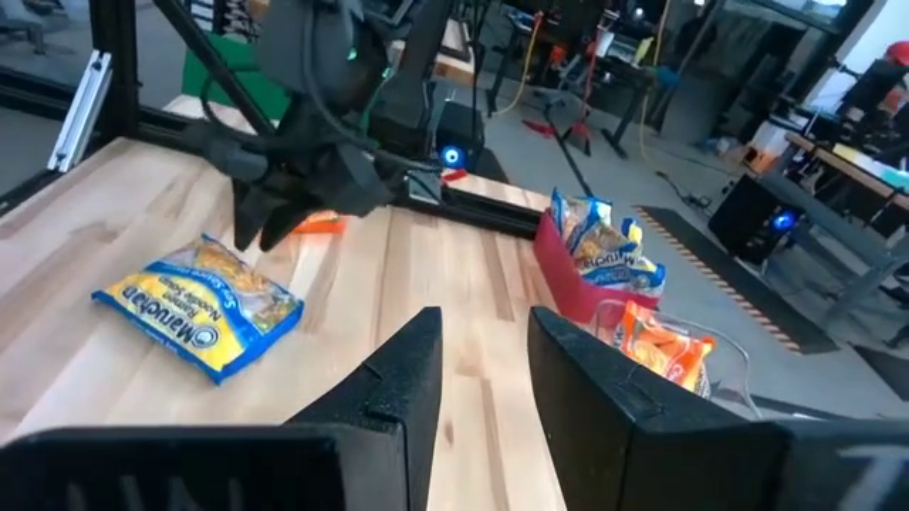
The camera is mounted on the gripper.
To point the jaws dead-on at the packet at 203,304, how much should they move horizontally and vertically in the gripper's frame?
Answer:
Left 224 millimetres, down 125 millimetres.
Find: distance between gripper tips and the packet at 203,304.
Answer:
Approximately 366 millimetres.
